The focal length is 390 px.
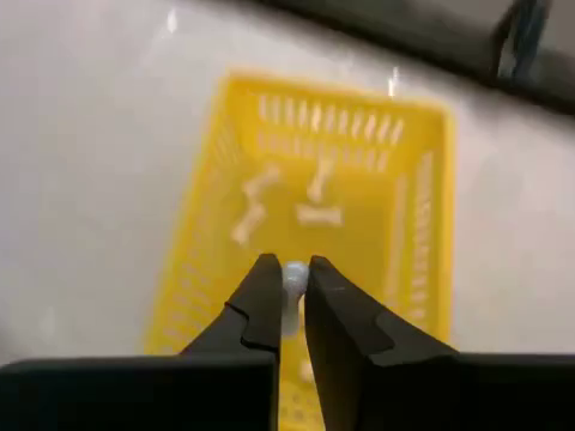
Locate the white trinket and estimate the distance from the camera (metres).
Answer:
[292, 278], 0.098 metres

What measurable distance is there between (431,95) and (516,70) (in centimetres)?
5.0

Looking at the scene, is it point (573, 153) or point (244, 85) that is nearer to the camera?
point (244, 85)

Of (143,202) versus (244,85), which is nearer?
(244,85)

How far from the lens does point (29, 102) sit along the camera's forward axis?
0.243 metres

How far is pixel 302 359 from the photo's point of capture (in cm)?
19.4

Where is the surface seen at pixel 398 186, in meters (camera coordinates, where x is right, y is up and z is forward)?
(0.062, 0.017, 0.223)

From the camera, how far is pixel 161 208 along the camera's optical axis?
0.223 meters

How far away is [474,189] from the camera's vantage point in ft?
0.786

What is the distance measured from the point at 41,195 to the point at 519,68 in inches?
11.82

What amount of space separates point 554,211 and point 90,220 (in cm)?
27.2

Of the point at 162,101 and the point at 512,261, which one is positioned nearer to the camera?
the point at 512,261

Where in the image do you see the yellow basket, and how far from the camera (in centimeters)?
(304, 228), 21.8 centimeters

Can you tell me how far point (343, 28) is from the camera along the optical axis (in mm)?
274

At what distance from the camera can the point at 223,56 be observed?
265 mm

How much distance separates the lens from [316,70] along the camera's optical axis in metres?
0.265

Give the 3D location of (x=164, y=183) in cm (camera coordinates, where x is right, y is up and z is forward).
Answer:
(-7.4, 1.9, 22.9)

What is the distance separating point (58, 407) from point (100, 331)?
18.6cm

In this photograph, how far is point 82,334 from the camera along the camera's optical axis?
7.72 inches
